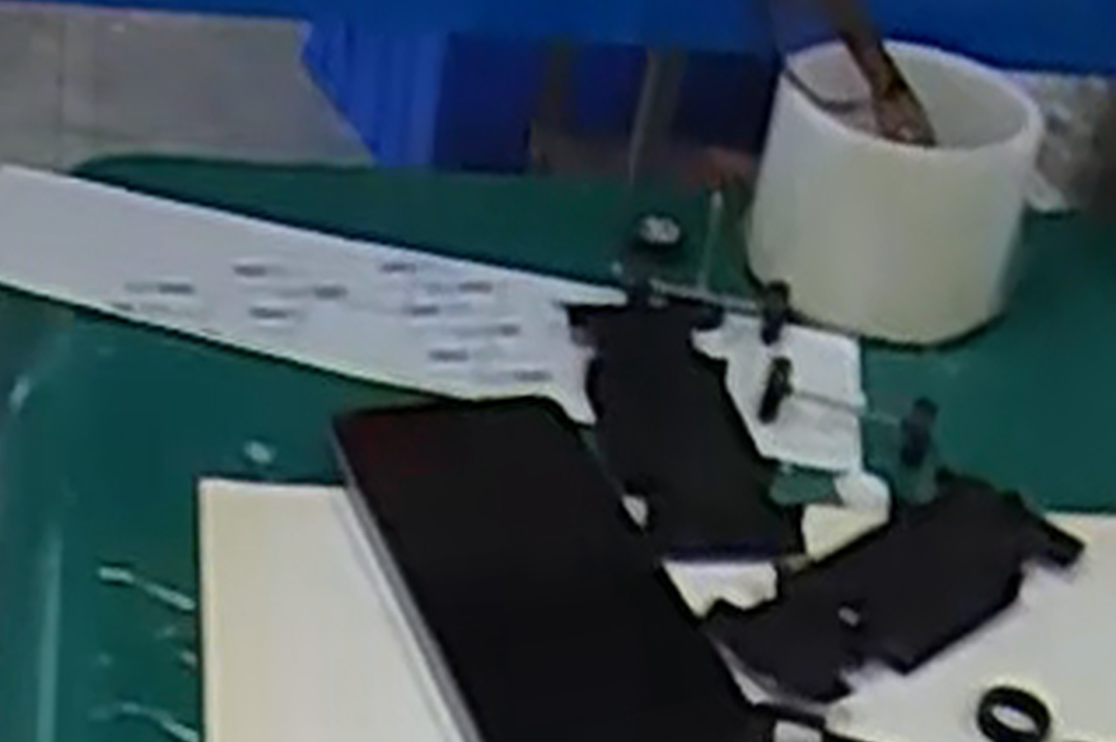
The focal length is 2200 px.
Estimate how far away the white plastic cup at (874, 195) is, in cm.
75.6
